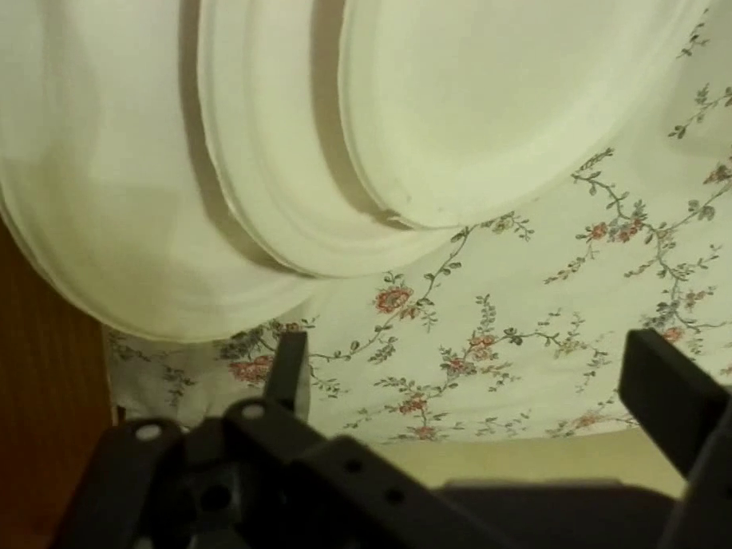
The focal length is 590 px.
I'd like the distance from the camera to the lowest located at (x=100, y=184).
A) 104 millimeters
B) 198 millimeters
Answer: B
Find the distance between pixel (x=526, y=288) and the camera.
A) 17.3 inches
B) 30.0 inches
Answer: A
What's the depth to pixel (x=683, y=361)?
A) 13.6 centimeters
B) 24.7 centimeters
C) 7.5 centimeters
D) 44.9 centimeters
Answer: A
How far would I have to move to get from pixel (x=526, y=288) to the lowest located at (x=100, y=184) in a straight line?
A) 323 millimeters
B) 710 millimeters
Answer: A
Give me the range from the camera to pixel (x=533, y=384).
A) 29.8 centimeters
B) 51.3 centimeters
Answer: B
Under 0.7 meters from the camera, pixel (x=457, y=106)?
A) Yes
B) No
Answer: A
